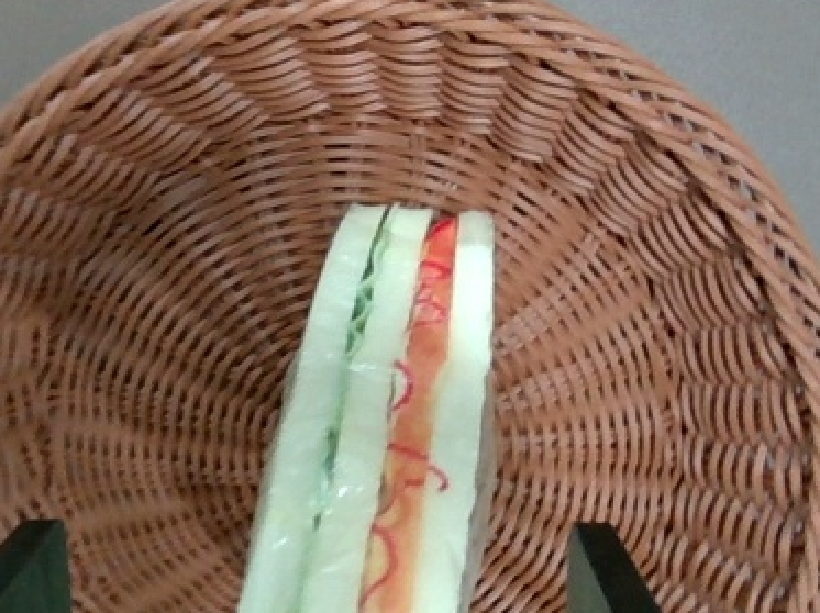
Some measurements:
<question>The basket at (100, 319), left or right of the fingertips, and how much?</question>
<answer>The off-center distance of the basket at (100, 319) from the gripper centerline is 84 mm to the left.</answer>
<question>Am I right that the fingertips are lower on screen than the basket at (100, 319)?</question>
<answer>Yes.</answer>
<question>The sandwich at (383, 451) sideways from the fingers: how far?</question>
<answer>The left/right gap between the gripper fingers and the sandwich at (383, 451) measures 11 mm to the right.</answer>
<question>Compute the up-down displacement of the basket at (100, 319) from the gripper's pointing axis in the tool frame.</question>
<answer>Aligning the fingers with the basket at (100, 319), as seen in the wrist camera, takes a vertical move of 12 mm up.</answer>
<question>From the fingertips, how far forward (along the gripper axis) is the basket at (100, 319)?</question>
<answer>For the fingertips to be even with the basket at (100, 319), the arm must advance 127 mm.</answer>
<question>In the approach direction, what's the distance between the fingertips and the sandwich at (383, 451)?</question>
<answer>The along-axis distance from the fingertips to the sandwich at (383, 451) works out to 44 mm.</answer>
